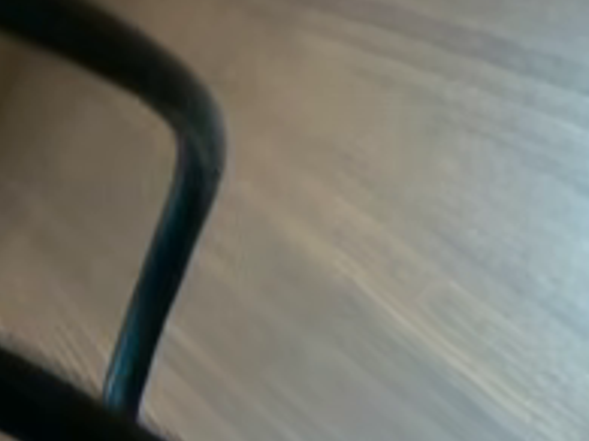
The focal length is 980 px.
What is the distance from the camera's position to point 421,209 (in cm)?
47.7

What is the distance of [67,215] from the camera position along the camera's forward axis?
0.723 meters

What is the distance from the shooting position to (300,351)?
508mm

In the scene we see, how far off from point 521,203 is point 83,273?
0.345 meters

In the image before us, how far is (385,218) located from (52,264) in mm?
302

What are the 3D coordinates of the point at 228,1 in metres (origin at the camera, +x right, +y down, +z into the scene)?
(-0.039, -0.142, 0.666)

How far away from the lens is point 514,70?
1.514 feet

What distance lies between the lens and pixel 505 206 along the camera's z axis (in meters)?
0.439

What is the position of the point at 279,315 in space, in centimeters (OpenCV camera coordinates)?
(-0.5, 5.0, 52.9)

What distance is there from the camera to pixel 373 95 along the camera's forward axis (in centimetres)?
53.0

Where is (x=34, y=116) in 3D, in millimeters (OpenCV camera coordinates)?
(-190, -79, 808)

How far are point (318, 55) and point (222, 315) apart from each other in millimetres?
157

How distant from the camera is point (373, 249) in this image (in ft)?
1.619

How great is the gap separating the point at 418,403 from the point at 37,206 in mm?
403

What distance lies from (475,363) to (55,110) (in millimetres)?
463

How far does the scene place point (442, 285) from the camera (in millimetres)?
451

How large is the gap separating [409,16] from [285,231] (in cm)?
13.4

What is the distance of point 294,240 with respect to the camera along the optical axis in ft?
1.772
